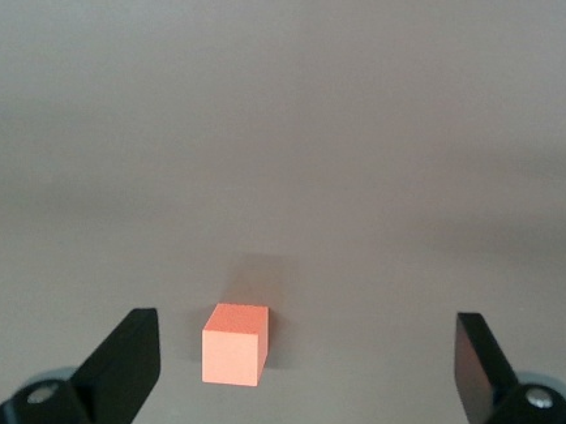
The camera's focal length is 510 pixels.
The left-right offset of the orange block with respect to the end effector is 10.3 centimeters left.
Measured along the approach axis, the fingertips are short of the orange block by 35.6 centimeters.
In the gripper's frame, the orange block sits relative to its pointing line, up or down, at 19.0 centimeters down.
